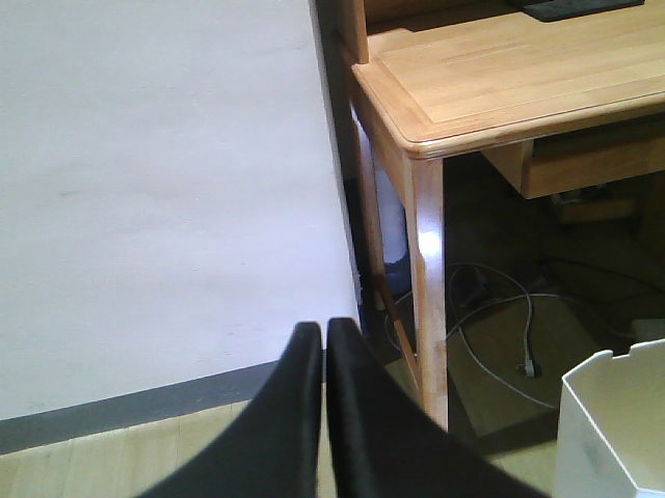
(1) the spot at pixel [431, 305] vs the spot at pixel [33, 435], which is further away
Solution: spot at pixel [33, 435]
(2) the spot at pixel [300, 265] vs the spot at pixel [395, 251], which is further away
Solution: spot at pixel [395, 251]
(3) the spot at pixel [575, 254] vs the spot at pixel [188, 192], which is further away
Solution: spot at pixel [575, 254]
(4) How much distance separates the camera from the spot at pixel [98, 185], in centimetres? Digits only.
Solution: 86.3
(5) how far between the spot at pixel [300, 265] and the spot at pixel [188, 192]
Report lengths in centimetres. Digits only.
Solution: 26.7
(6) what's the real distance the spot at pixel [395, 251] to the spot at pixel [98, 185]
Report lengths in centimetres. Digits only.
Solution: 79.2
